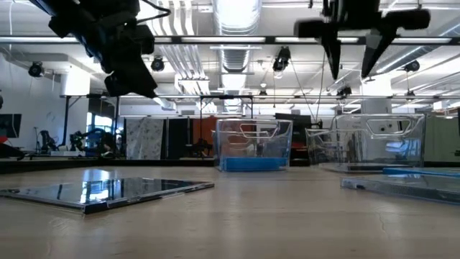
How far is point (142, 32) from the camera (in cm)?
43.4
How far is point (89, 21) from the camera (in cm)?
40.1
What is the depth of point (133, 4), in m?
0.447
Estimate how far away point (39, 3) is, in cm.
41.7
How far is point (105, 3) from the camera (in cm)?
41.5
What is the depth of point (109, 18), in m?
0.336
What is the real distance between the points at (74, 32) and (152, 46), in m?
0.130
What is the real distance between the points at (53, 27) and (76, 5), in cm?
5.6
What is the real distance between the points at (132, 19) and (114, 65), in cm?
8.0
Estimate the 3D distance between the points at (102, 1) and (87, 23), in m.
0.049
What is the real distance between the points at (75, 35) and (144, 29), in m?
0.117
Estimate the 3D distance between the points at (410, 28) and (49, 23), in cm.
57.7
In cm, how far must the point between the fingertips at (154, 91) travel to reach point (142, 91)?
2.5
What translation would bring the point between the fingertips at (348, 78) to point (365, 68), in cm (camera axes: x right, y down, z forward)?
1.9, -1.2, -1.7
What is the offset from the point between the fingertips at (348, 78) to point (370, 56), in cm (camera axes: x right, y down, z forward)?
1.9, -2.8, -3.1
